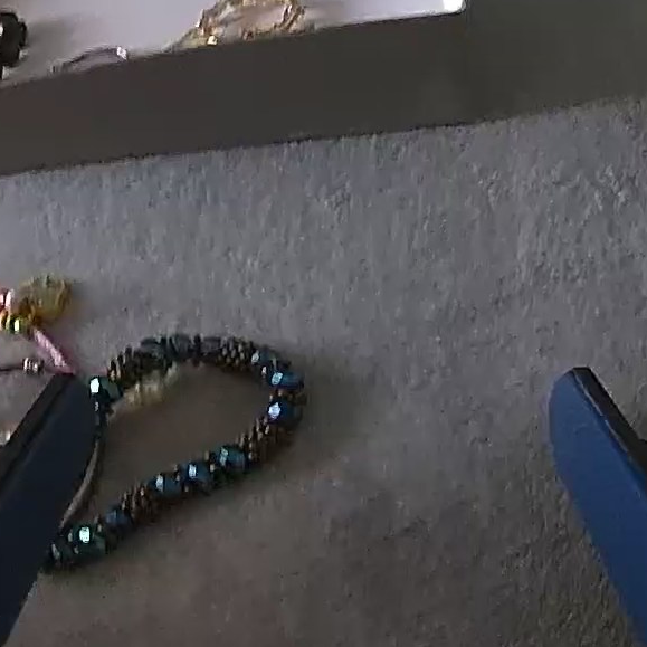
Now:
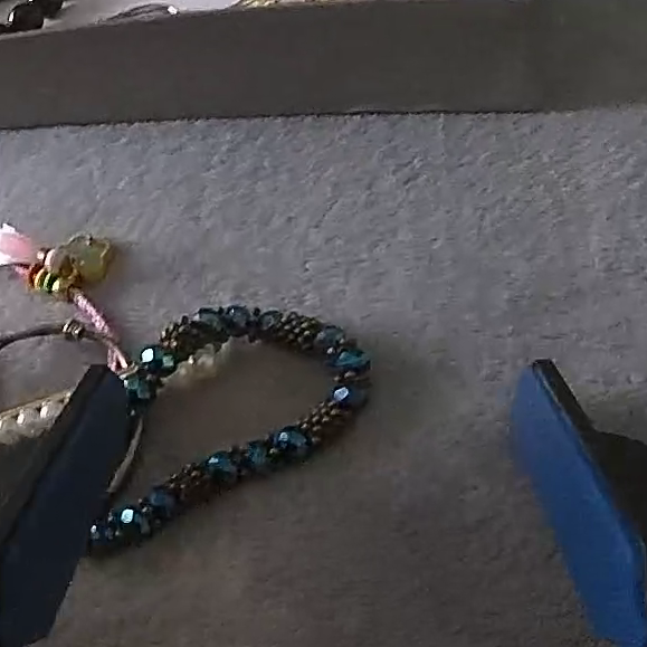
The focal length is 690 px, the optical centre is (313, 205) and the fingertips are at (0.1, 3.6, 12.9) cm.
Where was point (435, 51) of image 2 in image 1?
[359, 76]
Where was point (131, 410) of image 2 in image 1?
[84, 437]
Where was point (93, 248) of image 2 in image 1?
[49, 289]
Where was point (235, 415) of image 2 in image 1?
[184, 436]
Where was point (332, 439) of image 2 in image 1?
[268, 455]
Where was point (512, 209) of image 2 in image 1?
[440, 223]
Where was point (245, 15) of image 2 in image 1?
[186, 53]
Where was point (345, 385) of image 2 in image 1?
[278, 403]
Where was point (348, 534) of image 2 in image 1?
[285, 544]
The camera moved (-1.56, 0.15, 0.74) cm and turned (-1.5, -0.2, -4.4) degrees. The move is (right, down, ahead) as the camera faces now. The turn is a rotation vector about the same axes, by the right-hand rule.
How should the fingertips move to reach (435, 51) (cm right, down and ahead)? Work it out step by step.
Same point in image 1: (359, 76)
Lens distortion: small
Corrected for the turn = (359, 76) rotated by (1.5, 0.2, 4.4) degrees = (372, 61)
Parallax in x = 372 − 435 = -63 px
Pixels from centre = 372 − 313 = 59 px
Depth = (focal length × move right − pixels from centre × move ahead) ÷ parallax = (690 × (-1.56) − 59 × 0.74) ÷ (-63) = (-1076.4 − 43.66) ÷ (-63) = -1120.06 ÷ (-63) = 17.8 cm
Right of the camera = (x − centre x) × depth ÷ focal length = (435 − 313) × 17.8 ÷ 690 = 3.1 cm
Down from the camera = (y − centre y) × depth ÷ focal length = (51 − 205) × 17.8 ÷ 690 = -4.0 cm
From the fingertips = (right, down, depth) − fingertips = (3.1, -4.0, 17.8) − (0.1, 3.6, 12.9) = (3.0, -7.6, 4.9) cm
Between the fingers? no
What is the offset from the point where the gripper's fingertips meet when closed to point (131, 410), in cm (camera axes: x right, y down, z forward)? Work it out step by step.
Same point in image 1: (84, 437)
Lens distortion: too large to triangulate
Estimated depth ≈ 12.7 cm
Right of the camera ≈ -3.6 cm
Down from the camera ≈ 4.0 cm
From the fingertips = (right, down, depth) − fingertips = (-3.6, 4.0, 12.7) − (0.1, 3.6, 12.9) = (-3.7, 0.4, -0.2) cm
Between the fingers? maybe
